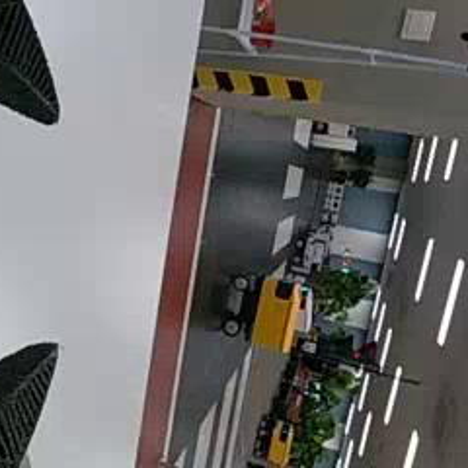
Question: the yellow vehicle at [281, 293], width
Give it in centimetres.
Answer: 42.1 cm

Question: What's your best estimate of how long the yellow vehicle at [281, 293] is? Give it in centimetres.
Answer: 70.8 cm

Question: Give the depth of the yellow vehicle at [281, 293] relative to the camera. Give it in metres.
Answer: 4.343 m

